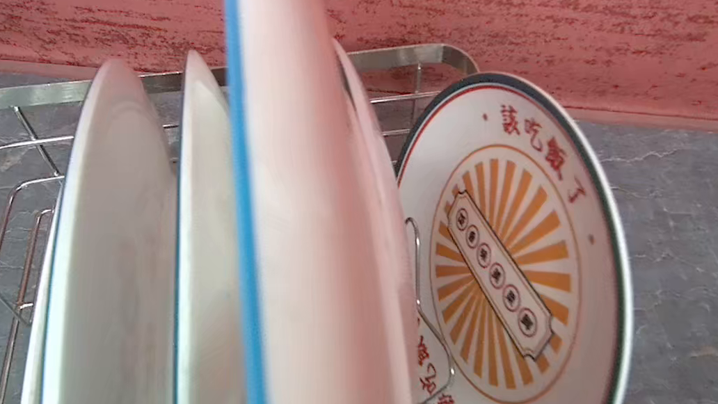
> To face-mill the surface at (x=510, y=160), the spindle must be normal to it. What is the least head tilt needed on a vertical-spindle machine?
78°
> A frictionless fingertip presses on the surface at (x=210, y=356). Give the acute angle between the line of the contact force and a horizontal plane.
35°
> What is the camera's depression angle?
59°
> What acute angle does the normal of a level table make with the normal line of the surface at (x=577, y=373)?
83°
